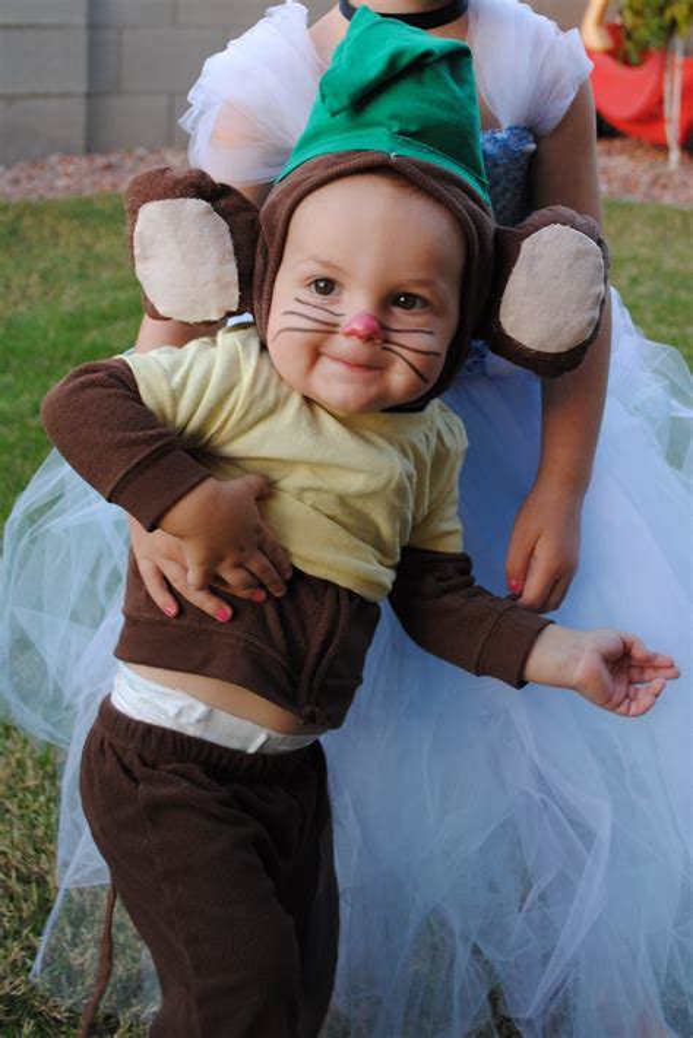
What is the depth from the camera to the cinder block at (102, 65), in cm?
786.7
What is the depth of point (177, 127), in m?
8.17
